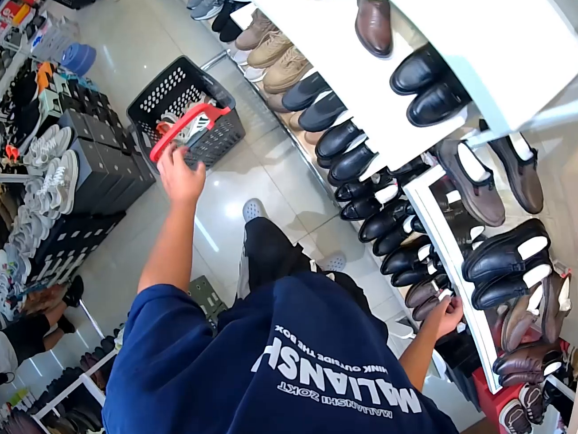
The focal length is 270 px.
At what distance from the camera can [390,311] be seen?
1.42 m

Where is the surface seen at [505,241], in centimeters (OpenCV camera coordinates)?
(54.2, 5.2, 52.0)

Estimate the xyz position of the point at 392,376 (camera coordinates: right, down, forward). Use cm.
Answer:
(13.9, 21.0, 29.9)

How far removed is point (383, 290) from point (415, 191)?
0.95m

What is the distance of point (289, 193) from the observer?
1446mm

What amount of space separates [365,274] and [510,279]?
3.111 ft

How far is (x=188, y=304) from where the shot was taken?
14.94 inches

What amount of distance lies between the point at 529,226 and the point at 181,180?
844mm

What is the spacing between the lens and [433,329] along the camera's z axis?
53.6cm

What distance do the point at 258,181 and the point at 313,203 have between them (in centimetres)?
32.4

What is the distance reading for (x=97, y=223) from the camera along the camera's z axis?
1.30 metres

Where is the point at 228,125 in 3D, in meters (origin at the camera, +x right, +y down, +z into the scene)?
(-0.256, -0.393, 1.101)

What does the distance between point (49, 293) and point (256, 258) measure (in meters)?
1.72

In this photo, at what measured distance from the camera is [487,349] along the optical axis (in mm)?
614

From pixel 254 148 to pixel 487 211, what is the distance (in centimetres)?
119.4

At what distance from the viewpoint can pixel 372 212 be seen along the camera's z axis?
1.10 meters

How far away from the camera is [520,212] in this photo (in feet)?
1.79

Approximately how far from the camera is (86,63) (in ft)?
4.36
